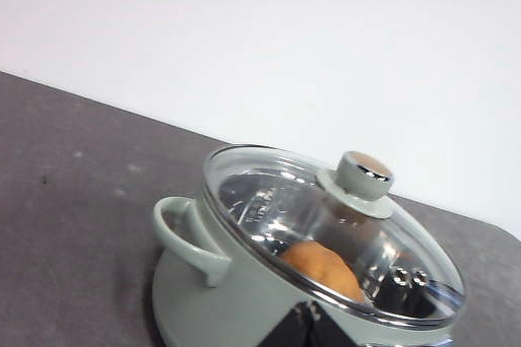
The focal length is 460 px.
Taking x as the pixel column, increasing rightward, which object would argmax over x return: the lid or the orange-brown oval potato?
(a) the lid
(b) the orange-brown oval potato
(a) the lid
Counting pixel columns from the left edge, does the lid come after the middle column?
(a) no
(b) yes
(b) yes
